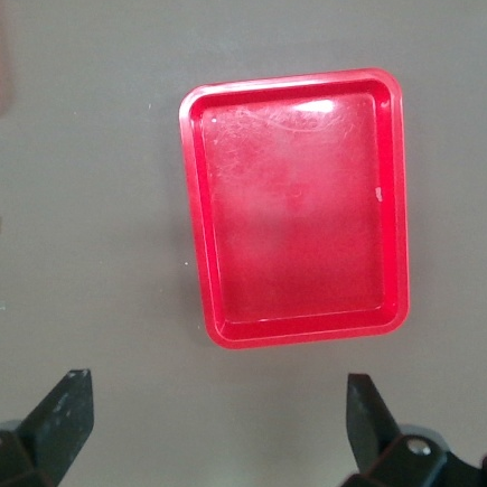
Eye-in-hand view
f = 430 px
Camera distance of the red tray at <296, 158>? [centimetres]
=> 55.1 cm
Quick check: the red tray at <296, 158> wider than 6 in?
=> yes
